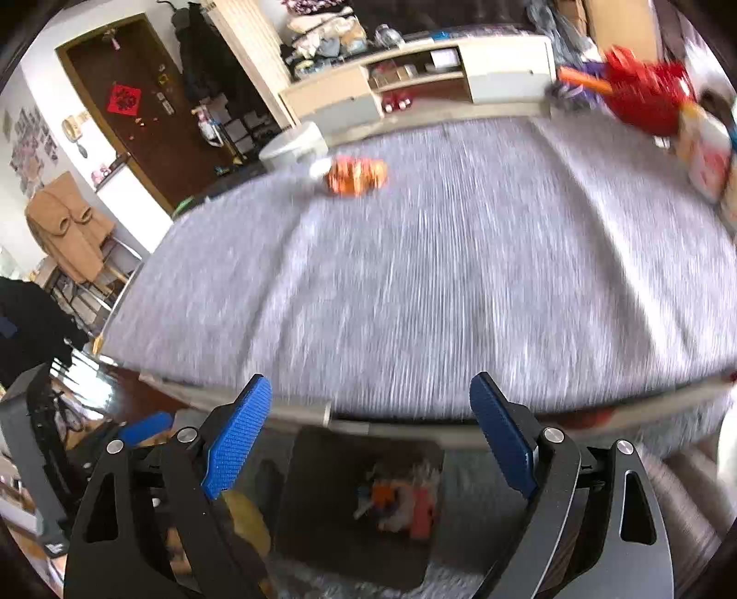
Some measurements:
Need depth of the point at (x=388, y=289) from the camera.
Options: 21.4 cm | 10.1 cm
21.4 cm
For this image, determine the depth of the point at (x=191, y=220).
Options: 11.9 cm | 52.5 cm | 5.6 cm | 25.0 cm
52.5 cm
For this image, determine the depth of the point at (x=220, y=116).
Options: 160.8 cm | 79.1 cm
160.8 cm
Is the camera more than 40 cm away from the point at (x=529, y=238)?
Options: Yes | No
No
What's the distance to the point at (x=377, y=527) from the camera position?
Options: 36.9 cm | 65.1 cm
36.9 cm
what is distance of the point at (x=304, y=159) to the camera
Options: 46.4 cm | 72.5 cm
46.4 cm
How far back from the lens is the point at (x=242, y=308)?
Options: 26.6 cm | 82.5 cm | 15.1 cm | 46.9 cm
26.6 cm
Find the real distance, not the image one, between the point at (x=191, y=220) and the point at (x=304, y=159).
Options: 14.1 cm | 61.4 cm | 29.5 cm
29.5 cm
